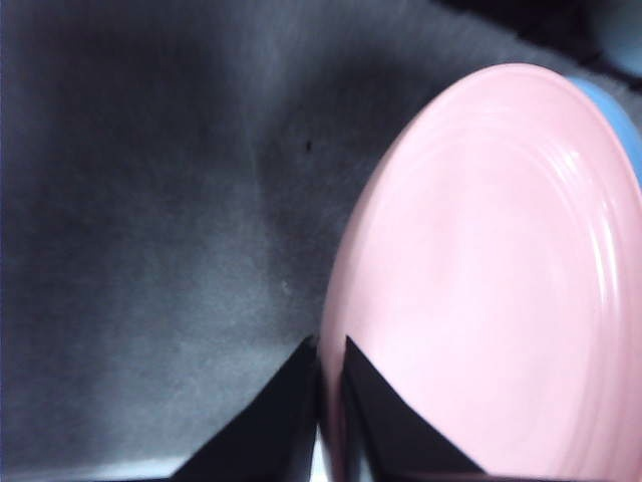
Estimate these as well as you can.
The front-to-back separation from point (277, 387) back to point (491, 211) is 10 cm.
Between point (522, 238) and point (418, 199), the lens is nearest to point (418, 199).
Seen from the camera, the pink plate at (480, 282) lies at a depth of 20 cm.
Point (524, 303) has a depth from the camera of 21 cm.
